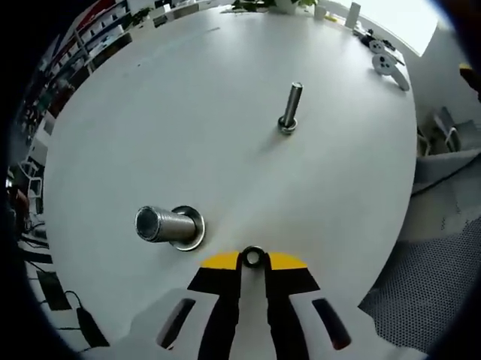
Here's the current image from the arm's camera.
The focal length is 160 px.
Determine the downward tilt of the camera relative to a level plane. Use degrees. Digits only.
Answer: 71
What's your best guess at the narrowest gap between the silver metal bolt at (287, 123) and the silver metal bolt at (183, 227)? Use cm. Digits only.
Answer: 11.0
